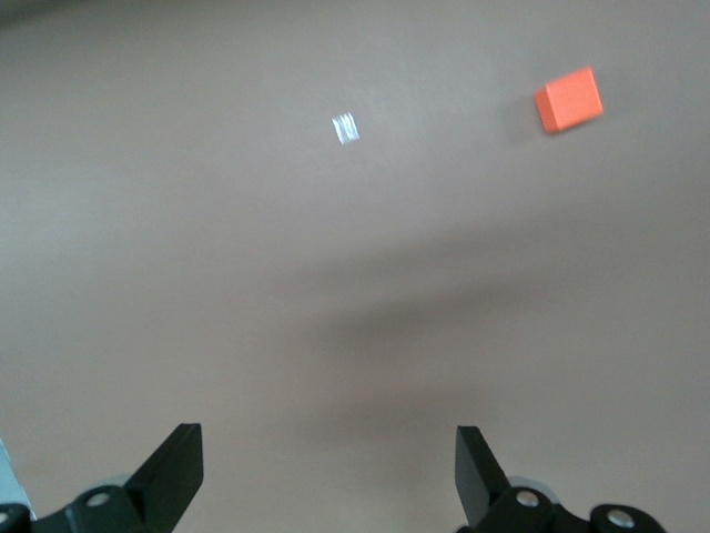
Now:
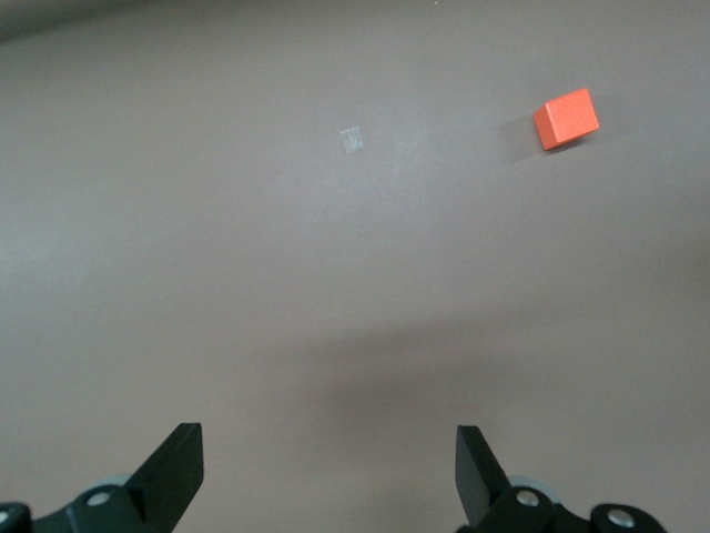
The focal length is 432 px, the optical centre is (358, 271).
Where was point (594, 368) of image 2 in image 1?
[590, 349]
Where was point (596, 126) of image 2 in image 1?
[599, 108]
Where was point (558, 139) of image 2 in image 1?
[559, 123]
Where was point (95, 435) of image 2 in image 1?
[118, 417]
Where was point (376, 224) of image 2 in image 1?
[373, 214]
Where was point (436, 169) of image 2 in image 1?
[433, 156]
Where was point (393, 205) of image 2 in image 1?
[389, 195]
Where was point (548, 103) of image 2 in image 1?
[548, 84]
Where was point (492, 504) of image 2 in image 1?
on the gripper
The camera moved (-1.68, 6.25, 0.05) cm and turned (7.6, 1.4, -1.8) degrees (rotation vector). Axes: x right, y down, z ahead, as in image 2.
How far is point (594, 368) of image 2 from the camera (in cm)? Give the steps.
In image 1: (590, 349)
Lens distortion: small
Corrected for the turn = (590, 349) rotated by (-7.6, -1.4, 1.8) degrees = (581, 416)
Disparity in y = 416 - 368 = 48 px
Pixels from centre = 416 - 271 = 145 px
Depth = (focal length * move down - pixels from centre * move ahead) / disparity = (432 * 6.25 - 145 * 0.05) / 48 = (2700 - 7.25) / 48 = 2692.75 / 48 = 56.1 cm
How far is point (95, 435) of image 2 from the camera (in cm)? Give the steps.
In image 1: (118, 417)
Lens distortion: small
Corrected for the turn = (118, 417) rotated by (-7.6, -1.4, 1.8) degrees = (84, 478)
Disparity in y = 478 - 435 = 43 px
Pixels from centre = 478 - 271 = 207 px
Depth = (focal length * move down - pixels from centre * move ahead) / disparity = (432 * 6.25 - 207 * 0.05) / 43 = (2700 - 10.35) / 43 = 2689.65 / 43 = 62.6 cm
